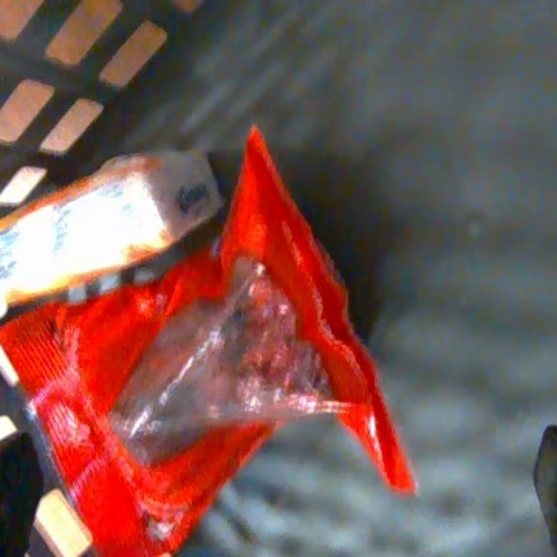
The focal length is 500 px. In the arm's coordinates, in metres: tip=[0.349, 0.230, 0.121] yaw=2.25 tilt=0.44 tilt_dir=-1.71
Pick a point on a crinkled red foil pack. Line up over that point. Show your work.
Crinkled red foil pack: at (76, 345)
Spot straight below the gripper: (342, 375)
Error right in the picture ≈ -0.103 m
Error up in the picture ≈ -0.005 m, ignoring height (the point only appears above the landing spot because of the viewpoint)
Picture right, in the arm's axes = (cos(yaw), sin(yaw)) = (cos(2.25), sin(2.25)) = (-0.628, 0.778)
Picture up, in the arm's axes = (-sin(yaw), cos(yaw)) = (-0.778, -0.628)
Move = error right × picture right + error up × picture up = -0.103 × (-0.628, 0.778) + (-0.005) × (-0.778, -0.628) = (0.069, -0.077) m
Target = tip + move = (0.349, 0.230) + (0.069, -0.077) = (0.418, 0.153) m
Length of the move = √(0.069² + (-0.077)²) = 0.103 m
Lined up to begin with (within 0.02 m)? 0.103 ≥ 0.02, so no
